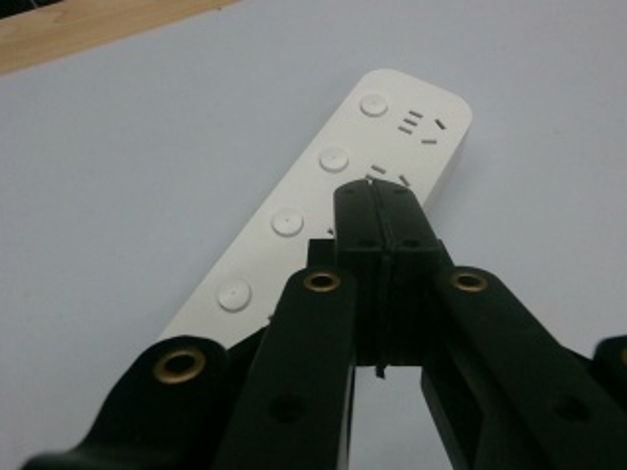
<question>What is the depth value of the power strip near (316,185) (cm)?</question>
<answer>roughly 21.2cm</answer>
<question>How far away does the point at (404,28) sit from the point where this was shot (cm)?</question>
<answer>roughly 30.4cm</answer>
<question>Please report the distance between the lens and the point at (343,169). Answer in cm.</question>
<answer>roughly 21.5cm</answer>
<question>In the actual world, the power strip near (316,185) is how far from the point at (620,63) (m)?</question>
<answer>roughly 0.239m</answer>
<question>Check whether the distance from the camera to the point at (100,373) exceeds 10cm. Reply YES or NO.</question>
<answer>YES</answer>
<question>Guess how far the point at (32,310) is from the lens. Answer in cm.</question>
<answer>roughly 22.7cm</answer>
